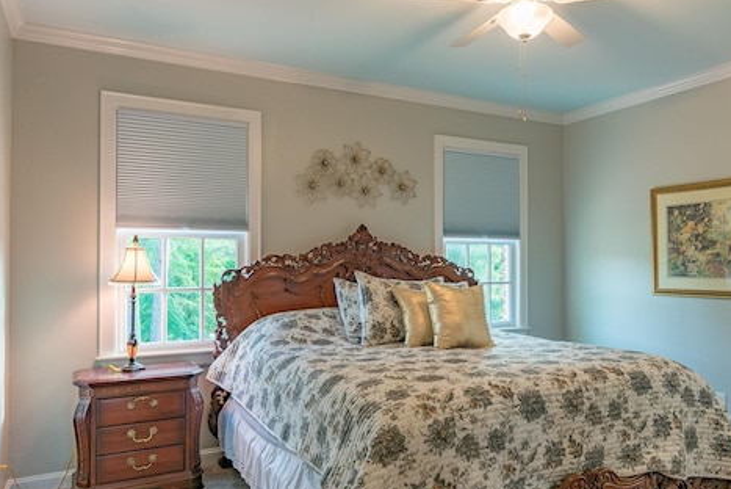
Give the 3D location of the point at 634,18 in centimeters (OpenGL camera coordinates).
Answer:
(147, 123, -297)

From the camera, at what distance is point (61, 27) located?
3.27m

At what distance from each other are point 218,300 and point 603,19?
2.81 metres

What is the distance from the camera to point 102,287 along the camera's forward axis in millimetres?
3408

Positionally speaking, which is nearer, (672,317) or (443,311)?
(443,311)

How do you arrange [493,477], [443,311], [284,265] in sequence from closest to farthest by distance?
[493,477], [443,311], [284,265]

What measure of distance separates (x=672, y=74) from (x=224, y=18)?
304 cm

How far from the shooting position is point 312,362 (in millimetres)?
2555

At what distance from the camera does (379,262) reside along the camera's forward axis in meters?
4.05

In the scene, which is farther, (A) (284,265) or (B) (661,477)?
(A) (284,265)

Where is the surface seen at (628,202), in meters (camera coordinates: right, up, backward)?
(2.15, 0.34, -4.41)

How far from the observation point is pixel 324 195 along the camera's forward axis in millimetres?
4031

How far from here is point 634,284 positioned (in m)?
4.34

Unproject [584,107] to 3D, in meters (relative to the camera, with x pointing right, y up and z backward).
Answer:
(1.91, 1.19, -4.75)

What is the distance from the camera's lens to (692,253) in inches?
153

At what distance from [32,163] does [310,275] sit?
175cm

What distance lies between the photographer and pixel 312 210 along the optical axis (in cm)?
399

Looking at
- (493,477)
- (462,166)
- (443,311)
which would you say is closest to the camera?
(493,477)

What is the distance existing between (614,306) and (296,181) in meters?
2.80

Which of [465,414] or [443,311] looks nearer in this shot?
[465,414]

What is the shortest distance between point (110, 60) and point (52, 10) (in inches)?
17.4

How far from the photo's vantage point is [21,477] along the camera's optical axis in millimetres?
3166

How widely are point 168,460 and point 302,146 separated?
218cm
